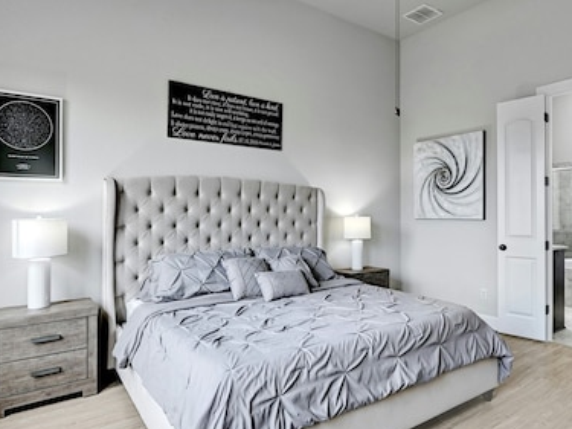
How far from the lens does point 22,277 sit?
3049 millimetres

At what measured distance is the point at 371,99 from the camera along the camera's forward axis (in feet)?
16.3

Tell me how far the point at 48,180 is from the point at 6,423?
5.22 feet

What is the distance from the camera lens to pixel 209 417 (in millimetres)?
1589

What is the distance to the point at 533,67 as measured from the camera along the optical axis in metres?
3.86

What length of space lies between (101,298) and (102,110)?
4.82ft

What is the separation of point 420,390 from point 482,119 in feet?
10.7

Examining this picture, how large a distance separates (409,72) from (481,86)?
1.05 metres

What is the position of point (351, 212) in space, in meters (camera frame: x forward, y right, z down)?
(4.77, 0.80, -0.02)

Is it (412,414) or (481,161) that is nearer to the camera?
(412,414)

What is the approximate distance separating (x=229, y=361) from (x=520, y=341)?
331 cm

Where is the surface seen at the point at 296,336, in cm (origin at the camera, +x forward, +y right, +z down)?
(204, 6, 61)

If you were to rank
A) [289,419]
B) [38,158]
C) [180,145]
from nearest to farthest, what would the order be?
[289,419], [38,158], [180,145]

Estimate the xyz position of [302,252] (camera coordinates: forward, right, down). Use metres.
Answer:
(3.72, 0.17, 0.35)

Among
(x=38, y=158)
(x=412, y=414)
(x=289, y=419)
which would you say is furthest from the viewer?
(x=38, y=158)

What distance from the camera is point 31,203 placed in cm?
308

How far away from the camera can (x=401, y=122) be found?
521 cm

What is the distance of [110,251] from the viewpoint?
3.21 meters

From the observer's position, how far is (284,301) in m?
2.88

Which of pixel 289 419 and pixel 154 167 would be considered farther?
pixel 154 167

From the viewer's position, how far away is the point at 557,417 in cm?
232

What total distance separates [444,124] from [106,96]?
3.57m
